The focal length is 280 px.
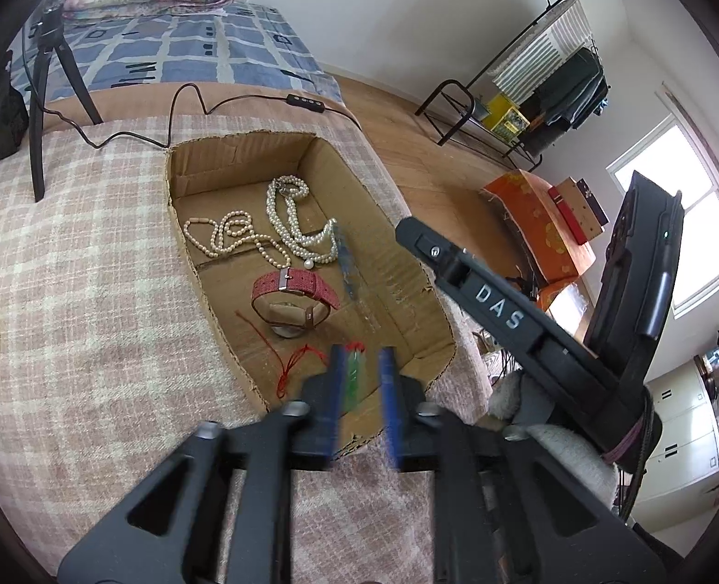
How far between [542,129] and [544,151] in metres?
0.72

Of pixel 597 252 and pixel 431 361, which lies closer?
pixel 431 361

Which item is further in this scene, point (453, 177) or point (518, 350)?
point (453, 177)

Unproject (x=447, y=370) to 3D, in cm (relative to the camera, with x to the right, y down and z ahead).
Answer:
(9.8, 8.8, 29.9)

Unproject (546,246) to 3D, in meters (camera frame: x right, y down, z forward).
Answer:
(0.975, -0.227, 1.239)

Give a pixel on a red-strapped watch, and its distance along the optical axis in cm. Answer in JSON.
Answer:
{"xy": [293, 291], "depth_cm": 18.4}

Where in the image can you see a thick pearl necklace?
(291, 213)

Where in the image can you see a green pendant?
(356,376)

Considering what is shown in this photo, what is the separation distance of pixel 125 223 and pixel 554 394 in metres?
0.31

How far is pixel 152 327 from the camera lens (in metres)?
0.17

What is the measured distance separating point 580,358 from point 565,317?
1913mm

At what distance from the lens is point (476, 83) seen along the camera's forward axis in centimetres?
148.1

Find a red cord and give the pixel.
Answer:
(291, 360)

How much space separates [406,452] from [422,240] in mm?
118

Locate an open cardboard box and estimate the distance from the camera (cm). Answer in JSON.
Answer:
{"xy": [194, 167], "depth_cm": 20.4}

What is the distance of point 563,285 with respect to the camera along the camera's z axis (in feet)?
3.92

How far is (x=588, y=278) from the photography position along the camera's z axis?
222.6cm

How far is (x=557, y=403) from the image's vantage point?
8.0 cm

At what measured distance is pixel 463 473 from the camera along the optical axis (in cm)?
5.0

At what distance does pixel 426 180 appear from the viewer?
1.20m

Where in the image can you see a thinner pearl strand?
(231, 234)

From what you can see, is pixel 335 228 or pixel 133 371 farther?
pixel 335 228

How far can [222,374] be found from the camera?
18.7 centimetres
